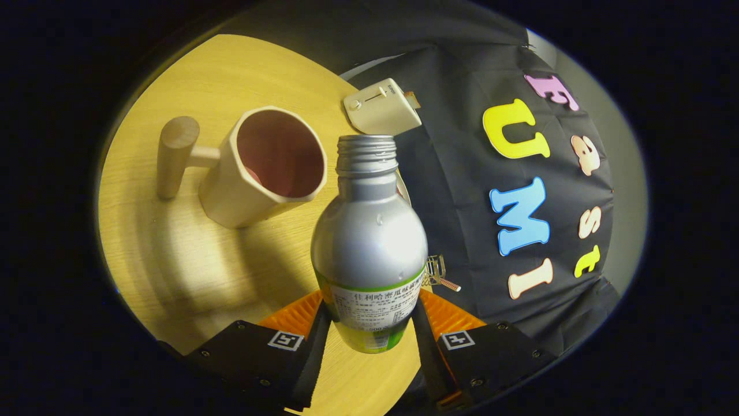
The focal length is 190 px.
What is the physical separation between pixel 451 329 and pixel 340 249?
0.079 meters

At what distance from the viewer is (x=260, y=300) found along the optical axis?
0.142m

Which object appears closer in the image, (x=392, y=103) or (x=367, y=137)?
(x=367, y=137)

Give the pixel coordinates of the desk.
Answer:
(172, 254)

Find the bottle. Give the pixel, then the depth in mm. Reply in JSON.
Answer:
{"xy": [369, 242], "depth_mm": 75}

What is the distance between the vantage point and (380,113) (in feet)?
1.241

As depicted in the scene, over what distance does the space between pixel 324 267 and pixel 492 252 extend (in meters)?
0.811

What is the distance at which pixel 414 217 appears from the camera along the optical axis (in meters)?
0.090

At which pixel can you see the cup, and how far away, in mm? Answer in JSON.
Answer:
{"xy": [265, 167], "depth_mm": 160}

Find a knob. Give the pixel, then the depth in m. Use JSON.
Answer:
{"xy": [355, 105], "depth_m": 0.382}

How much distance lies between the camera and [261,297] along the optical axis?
143 millimetres

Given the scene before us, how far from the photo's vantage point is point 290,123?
127 mm

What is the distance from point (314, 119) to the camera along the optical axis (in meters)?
0.322

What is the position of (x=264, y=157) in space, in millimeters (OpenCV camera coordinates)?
(-106, -65, 152)

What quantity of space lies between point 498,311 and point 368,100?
1.120m

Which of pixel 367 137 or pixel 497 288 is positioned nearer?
pixel 367 137

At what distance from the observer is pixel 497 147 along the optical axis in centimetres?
59.9

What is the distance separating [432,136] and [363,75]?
554mm

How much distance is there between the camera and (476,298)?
72.1 centimetres

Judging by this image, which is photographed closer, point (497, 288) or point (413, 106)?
point (413, 106)

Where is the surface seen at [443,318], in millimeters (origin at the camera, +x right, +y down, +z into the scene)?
(41, 70, 91)
